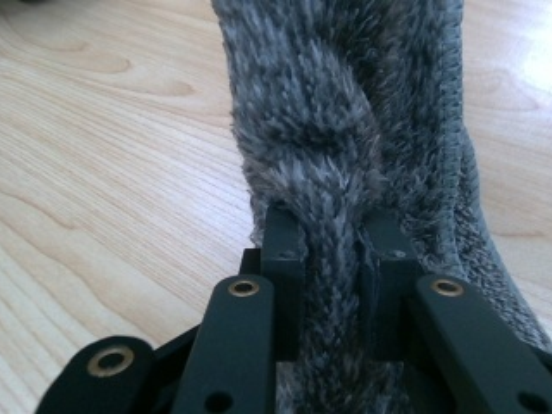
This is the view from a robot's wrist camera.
The camera is separated from the sock at (351, 130) by 3.3in.
The distance from the camera to the spot at pixel (549, 197) is 5.9in.
From the camera's viewpoint, the closer of the spot at pixel (511, 275) and the spot at pixel (406, 200) is the spot at pixel (406, 200).
Of the spot at pixel (380, 307) and the spot at pixel (506, 190), the more remote from the camera is the spot at pixel (506, 190).
By my estimate, the spot at pixel (161, 92) is 8.4in from the camera.
The z-distance from the camera to the spot at pixel (33, 171) is 8.1in.
